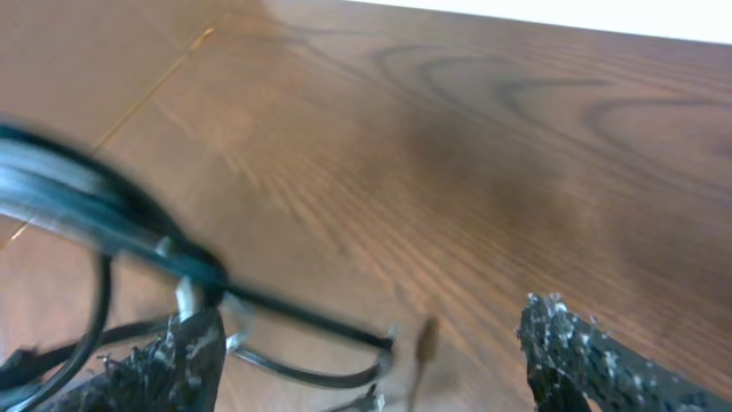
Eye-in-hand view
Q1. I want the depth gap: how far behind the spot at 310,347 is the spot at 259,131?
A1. The extra depth of the spot at 259,131 over the spot at 310,347 is 212 millimetres.

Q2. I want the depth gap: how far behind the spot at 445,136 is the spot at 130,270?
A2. The extra depth of the spot at 130,270 over the spot at 445,136 is 127 millimetres.

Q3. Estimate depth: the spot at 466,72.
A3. Along the camera's viewing axis, the spot at 466,72 is 438 millimetres out.

